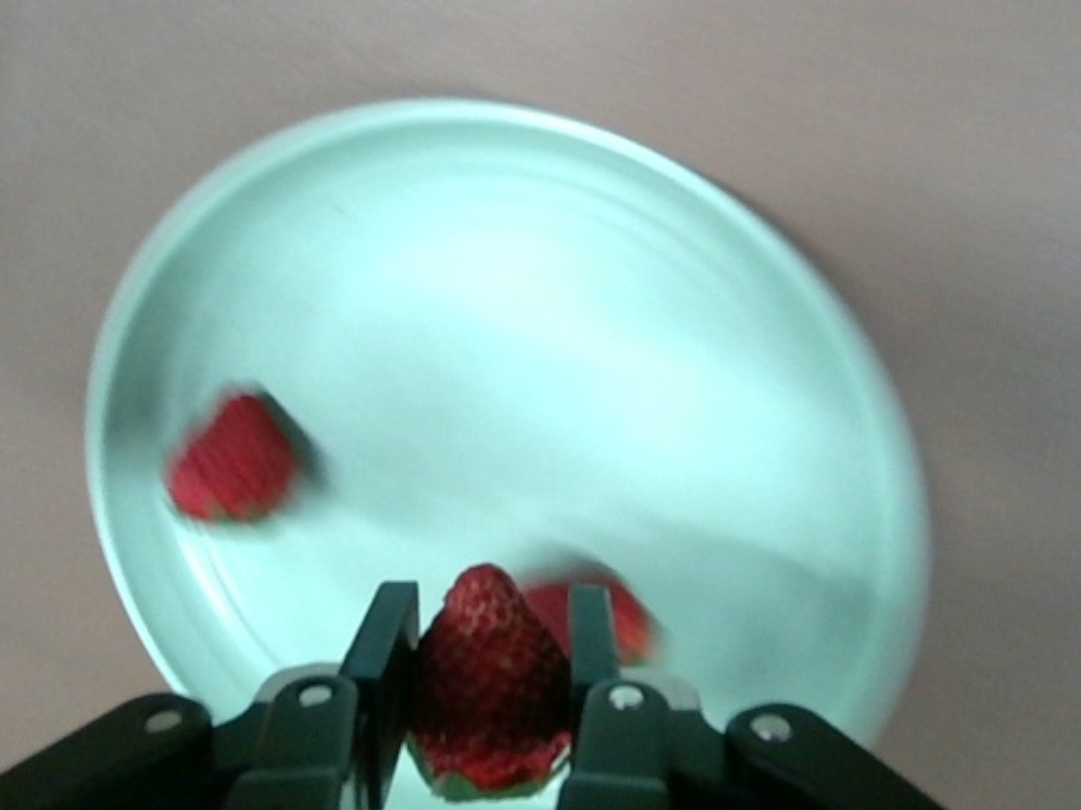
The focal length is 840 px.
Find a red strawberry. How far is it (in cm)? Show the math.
Location: (488, 687)
Opposite edges: (489, 566), (489, 795)
Apparent size = 795 - 566 = 229 px
Real size ≈ 3.7 cm
Distance from the camera = focal length × real size / apparent size = 840 × 3.7 / 229 = 13.6 cm
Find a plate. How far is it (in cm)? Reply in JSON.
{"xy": [538, 315], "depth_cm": 20.4}
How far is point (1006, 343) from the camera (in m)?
0.19
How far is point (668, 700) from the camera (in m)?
0.12
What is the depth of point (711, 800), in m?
0.11
